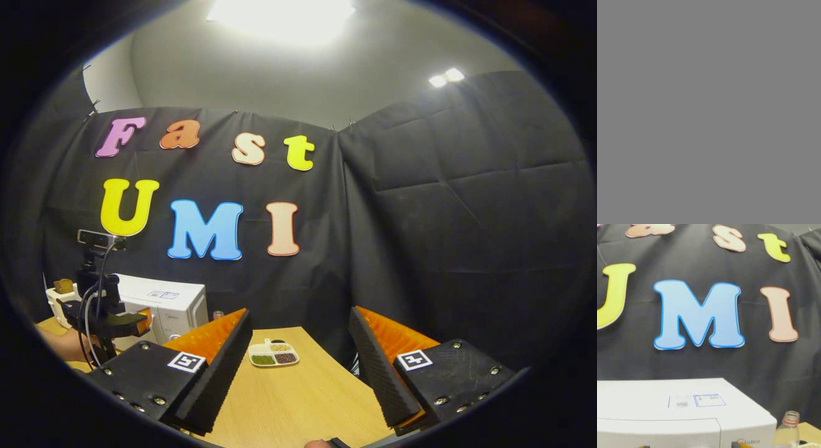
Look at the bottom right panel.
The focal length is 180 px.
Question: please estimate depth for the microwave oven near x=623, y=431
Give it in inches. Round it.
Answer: About 6in

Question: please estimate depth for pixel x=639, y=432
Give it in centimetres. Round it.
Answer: About 15cm

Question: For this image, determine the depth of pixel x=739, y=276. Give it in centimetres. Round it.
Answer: About 81cm

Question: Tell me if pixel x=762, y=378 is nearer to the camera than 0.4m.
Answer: No

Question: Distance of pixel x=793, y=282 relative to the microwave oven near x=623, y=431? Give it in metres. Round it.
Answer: About 1.06m

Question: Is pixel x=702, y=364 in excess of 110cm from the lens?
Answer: No

